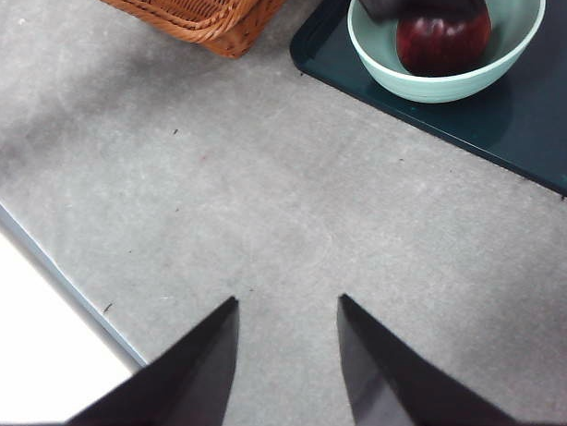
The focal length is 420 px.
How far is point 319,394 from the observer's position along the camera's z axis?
26.2 centimetres

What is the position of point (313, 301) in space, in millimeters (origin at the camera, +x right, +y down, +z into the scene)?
(20, 60, 283)

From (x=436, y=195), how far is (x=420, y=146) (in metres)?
0.040

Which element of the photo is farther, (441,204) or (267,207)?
(267,207)

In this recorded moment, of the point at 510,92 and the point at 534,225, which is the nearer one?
the point at 534,225

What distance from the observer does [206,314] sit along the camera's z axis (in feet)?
0.989

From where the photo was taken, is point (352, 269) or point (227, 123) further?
point (227, 123)

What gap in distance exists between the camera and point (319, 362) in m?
0.268

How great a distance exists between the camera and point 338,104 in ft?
1.099

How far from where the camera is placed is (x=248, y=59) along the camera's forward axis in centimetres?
37.9

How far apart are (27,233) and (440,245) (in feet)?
1.153

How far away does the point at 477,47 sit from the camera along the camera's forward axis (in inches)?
10.78

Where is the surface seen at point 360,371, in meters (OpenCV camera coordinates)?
(0.018, 0.036, 0.096)

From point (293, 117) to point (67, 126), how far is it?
9.14 inches

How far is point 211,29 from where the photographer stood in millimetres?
316

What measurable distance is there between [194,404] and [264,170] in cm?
25.9

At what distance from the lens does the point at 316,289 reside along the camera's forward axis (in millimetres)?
285
